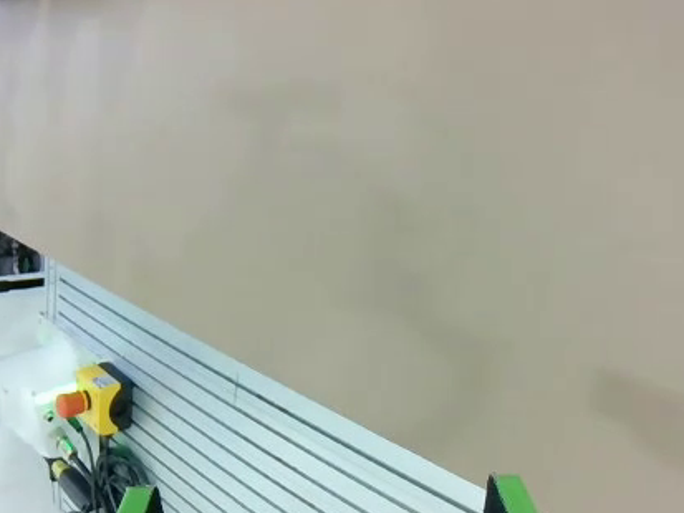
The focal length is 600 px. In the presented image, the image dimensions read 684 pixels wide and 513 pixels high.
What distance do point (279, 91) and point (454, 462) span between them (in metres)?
0.266

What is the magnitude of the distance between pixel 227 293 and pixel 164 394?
0.380 m

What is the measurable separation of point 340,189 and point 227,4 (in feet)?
0.599

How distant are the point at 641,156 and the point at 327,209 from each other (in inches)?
7.69

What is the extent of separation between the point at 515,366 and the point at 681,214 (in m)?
0.118

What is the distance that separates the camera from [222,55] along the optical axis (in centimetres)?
43.6

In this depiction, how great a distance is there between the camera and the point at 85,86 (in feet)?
1.884

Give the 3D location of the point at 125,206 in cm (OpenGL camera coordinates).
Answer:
(-20.1, 5.0, -53.5)

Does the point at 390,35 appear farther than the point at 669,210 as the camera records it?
Yes

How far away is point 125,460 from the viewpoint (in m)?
0.823

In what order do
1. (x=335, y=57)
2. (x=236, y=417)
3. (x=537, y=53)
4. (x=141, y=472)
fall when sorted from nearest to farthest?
(x=537, y=53) < (x=335, y=57) < (x=236, y=417) < (x=141, y=472)

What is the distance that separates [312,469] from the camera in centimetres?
59.7

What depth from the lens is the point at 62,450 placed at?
2.842ft

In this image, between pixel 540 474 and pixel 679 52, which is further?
pixel 540 474

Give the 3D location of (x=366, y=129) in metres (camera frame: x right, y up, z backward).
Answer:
(0.015, 0.077, -0.359)

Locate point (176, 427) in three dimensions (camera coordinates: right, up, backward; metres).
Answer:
(-0.220, -0.225, -0.754)

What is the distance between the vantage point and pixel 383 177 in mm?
354

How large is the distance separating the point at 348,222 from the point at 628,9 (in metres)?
0.206

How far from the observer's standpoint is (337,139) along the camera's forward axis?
373 mm

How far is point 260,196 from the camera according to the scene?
0.420m

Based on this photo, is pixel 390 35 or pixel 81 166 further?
pixel 81 166

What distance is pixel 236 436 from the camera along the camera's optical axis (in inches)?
26.44

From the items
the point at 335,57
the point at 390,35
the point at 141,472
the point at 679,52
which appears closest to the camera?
the point at 679,52
